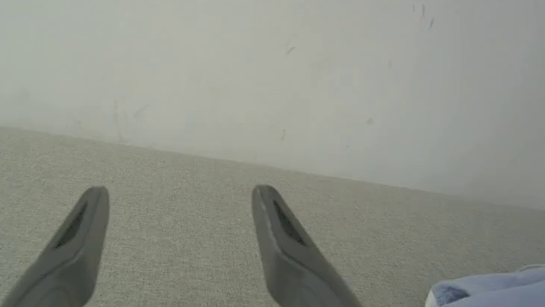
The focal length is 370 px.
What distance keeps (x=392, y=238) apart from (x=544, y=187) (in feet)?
1.68

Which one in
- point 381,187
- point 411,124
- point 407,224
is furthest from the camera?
point 411,124

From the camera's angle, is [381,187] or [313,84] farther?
[313,84]

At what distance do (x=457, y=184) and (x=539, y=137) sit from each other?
0.475ft

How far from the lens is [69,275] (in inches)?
2.67

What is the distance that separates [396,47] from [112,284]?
0.51 metres

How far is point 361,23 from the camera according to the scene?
54.7cm

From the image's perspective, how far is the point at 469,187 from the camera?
27.98 inches

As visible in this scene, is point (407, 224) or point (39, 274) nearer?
point (39, 274)

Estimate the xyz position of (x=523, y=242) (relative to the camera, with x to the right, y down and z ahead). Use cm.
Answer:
(25.2, 9.0, 42.9)

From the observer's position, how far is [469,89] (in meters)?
0.62

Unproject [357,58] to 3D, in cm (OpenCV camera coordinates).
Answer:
(12.1, -13.9, 57.1)

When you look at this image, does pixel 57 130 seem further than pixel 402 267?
Yes

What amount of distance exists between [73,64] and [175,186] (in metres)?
0.30

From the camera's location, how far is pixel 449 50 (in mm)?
588

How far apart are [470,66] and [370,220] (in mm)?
349

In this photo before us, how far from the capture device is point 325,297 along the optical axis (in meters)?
0.07

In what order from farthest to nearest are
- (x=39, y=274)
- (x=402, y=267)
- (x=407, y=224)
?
(x=407, y=224), (x=402, y=267), (x=39, y=274)

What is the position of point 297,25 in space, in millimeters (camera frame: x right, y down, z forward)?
(33, -182, 533)

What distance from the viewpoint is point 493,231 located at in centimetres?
43.6

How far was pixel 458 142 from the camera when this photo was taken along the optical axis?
66.6 cm

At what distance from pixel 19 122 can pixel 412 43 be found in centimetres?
61.8

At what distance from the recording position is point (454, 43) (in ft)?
1.92
